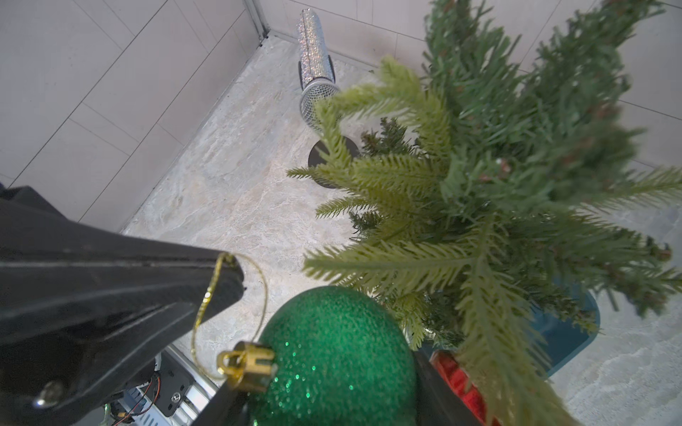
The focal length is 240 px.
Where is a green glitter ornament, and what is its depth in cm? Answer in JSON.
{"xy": [344, 380], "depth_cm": 6.5}
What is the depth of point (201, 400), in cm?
43.8
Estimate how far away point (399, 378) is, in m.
0.071
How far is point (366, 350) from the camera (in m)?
0.070
